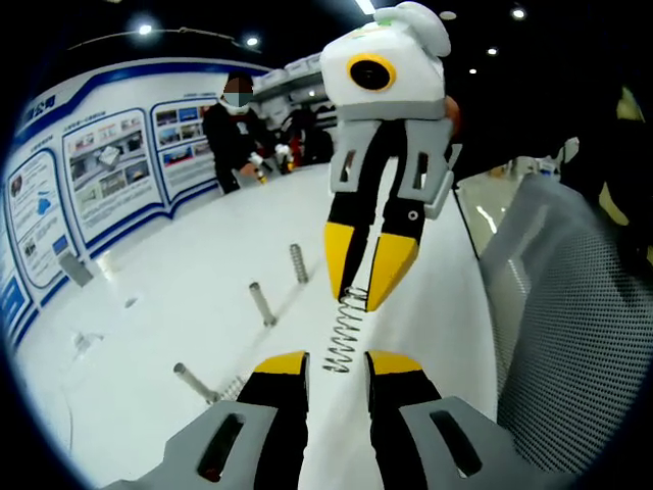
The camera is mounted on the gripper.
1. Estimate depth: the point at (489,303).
Roughly 0.22 meters.
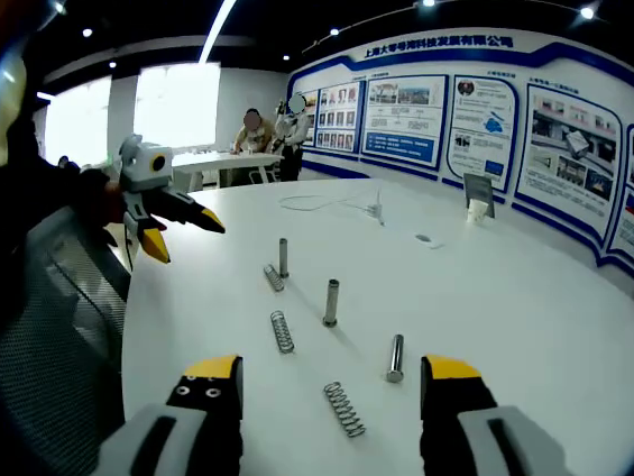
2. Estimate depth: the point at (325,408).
Roughly 0.16 meters.
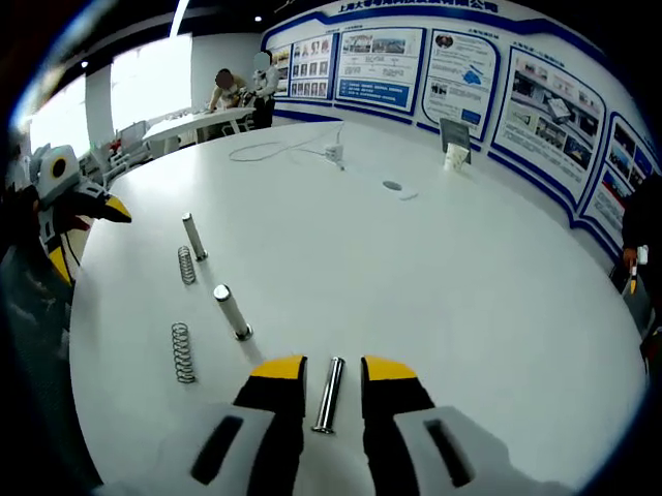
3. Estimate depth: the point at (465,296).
Roughly 0.21 meters.
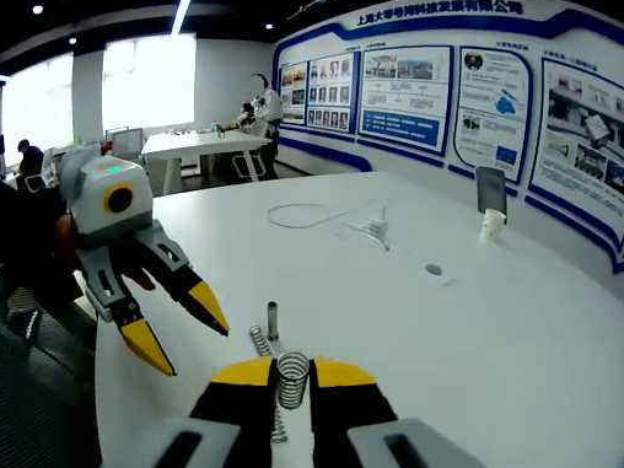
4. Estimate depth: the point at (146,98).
Roughly 3.29 meters.
